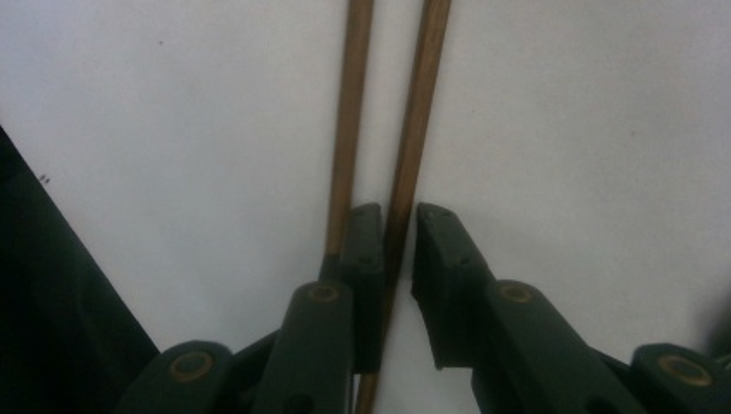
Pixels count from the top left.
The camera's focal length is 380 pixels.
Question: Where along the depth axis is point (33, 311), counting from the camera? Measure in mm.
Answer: 158 millimetres

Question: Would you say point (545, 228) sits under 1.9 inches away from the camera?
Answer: no

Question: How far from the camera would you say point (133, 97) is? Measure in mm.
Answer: 111 millimetres

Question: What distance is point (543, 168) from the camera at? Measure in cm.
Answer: 10.8 centimetres

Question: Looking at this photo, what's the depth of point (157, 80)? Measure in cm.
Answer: 11.0 centimetres

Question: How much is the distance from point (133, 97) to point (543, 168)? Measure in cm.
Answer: 12.3 centimetres

